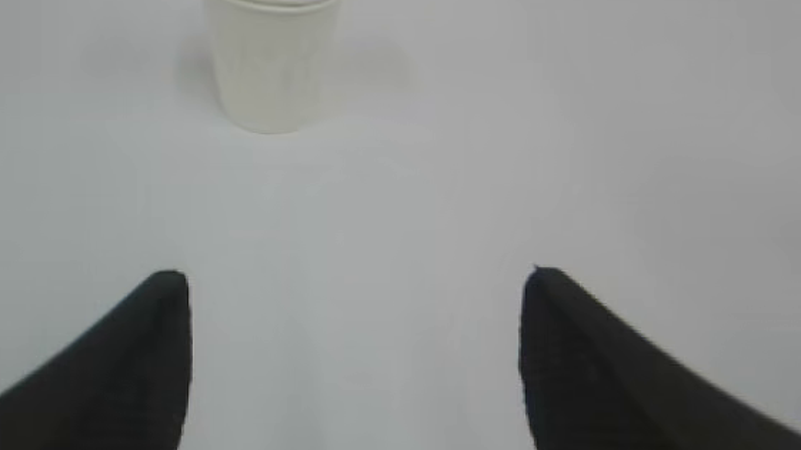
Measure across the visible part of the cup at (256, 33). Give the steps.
True size ≈ 6.1 cm
Edge pixels: (209, 33), (331, 33)
Apparent size = 331 - 209 = 122 px
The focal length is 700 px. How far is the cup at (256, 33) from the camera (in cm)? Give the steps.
Depth = focal length × true size / apparent size = 700 × 6.1 / 122 = 35.0 cm
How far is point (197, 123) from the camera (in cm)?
38.1
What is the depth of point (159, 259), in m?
0.31
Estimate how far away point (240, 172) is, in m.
0.35
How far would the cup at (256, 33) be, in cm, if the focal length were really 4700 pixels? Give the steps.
Depth = focal length × true size / apparent size = 4700 × 6.1 / 122 = 235.0 cm
